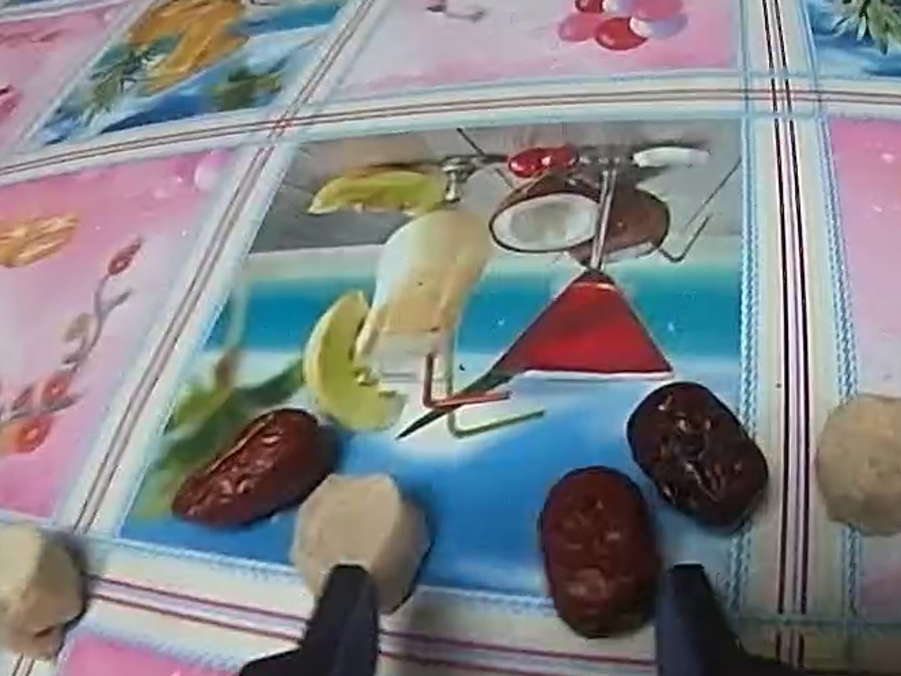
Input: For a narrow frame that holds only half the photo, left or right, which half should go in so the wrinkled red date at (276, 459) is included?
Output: left
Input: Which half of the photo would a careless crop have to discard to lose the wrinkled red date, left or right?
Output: left
